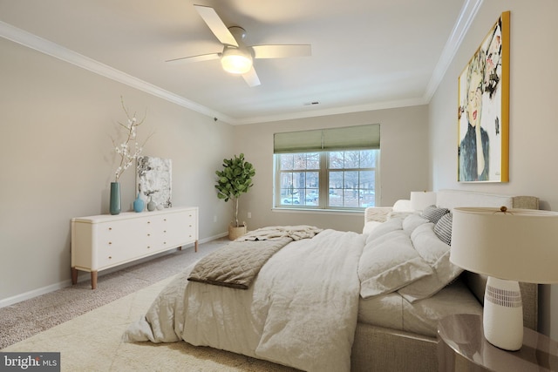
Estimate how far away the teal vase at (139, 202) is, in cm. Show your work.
Edges: (138, 191), (138, 212)
Real size ~ 28.3 cm
Size in pixels = 212 - 191 = 21 px
Focal length ~ 250 px
Depth = focal length * real size / size in pixels = 250 * 28.3 / 21 = 336.9 cm
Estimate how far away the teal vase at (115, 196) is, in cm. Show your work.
Edges: (115, 181), (115, 215)
Real size ~ 40.6 cm
Size in pixels = 215 - 181 = 34 px
Depth = focal length * real size / size in pixels = 250 * 40.6 / 34 = 298.5 cm
